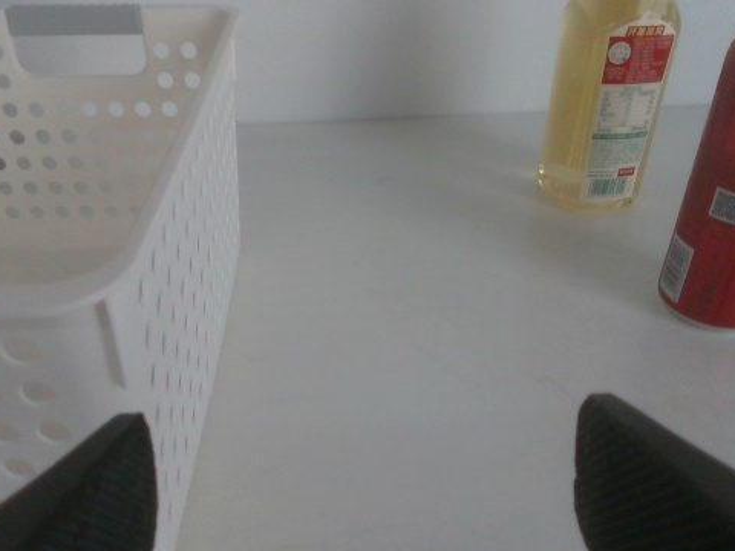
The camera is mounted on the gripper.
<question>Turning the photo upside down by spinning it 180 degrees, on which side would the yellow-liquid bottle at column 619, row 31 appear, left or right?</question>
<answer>left</answer>
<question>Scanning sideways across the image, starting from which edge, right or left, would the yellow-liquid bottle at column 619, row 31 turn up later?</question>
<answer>left</answer>
